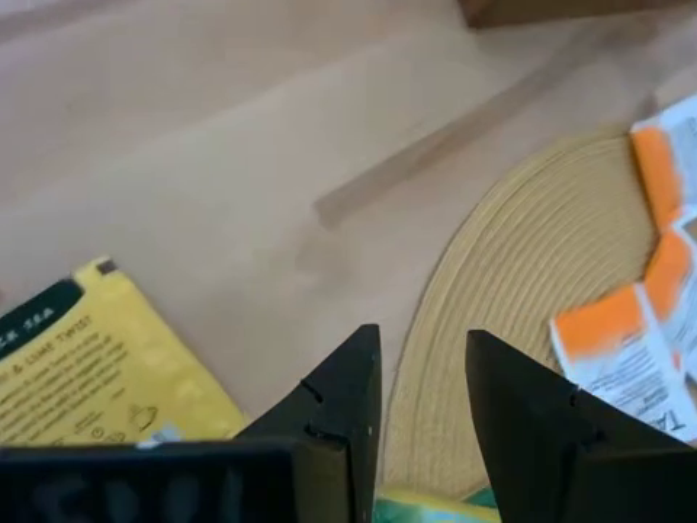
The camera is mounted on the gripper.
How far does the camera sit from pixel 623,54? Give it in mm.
That's 256 mm.
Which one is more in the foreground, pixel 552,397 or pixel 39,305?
That's pixel 552,397.
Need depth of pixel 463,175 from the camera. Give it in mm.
206 mm, roughly.
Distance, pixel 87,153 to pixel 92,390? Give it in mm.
Roughly 73 mm.
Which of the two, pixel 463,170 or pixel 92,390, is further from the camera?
Probably pixel 463,170.
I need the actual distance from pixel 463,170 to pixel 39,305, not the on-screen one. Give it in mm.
Straight line: 163 mm.
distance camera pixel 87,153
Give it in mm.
That's 155 mm.
